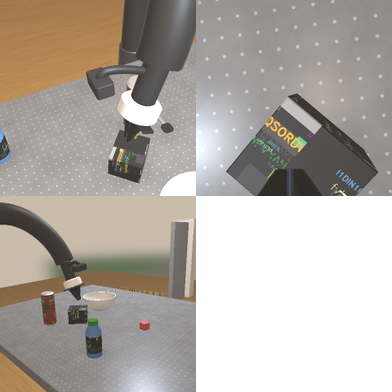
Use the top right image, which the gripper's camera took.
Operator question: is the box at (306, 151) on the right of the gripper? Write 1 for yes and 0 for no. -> 1
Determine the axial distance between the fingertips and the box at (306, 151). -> That'd be 1.2 in.
